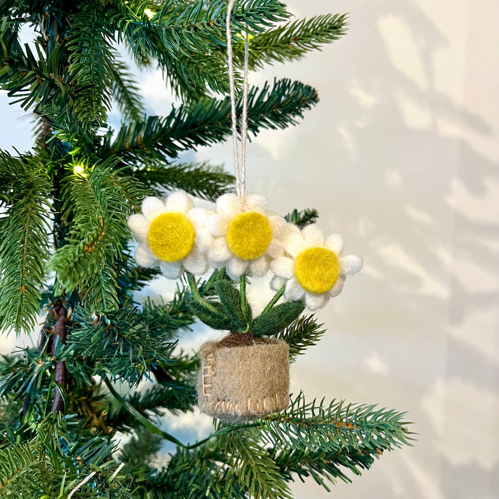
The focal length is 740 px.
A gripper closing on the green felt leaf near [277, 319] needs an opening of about 0.01 meters.
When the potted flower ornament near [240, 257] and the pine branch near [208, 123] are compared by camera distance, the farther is the pine branch.
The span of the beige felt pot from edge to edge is 0.04 meters.
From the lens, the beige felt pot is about 0.34 meters away.
